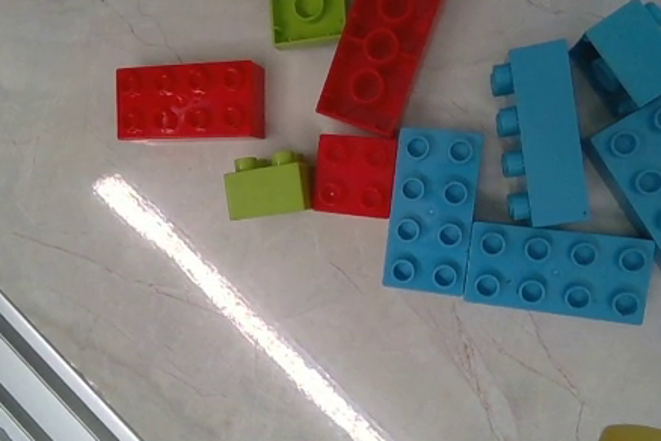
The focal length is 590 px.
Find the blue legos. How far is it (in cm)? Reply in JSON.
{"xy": [560, 274], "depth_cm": 21.9}
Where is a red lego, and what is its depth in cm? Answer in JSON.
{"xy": [190, 98], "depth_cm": 25.5}
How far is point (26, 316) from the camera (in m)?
0.307
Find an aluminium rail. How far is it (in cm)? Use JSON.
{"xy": [38, 400], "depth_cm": 31.0}
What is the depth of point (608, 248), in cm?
21.5
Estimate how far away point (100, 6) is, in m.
0.282
